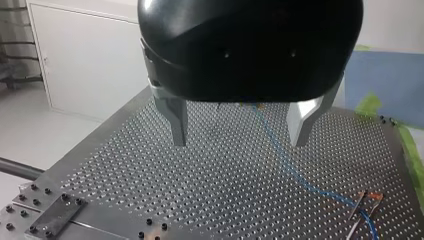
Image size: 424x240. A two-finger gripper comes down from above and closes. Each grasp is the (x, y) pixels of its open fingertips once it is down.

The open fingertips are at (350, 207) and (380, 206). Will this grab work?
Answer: Yes

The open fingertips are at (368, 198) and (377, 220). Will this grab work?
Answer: Yes

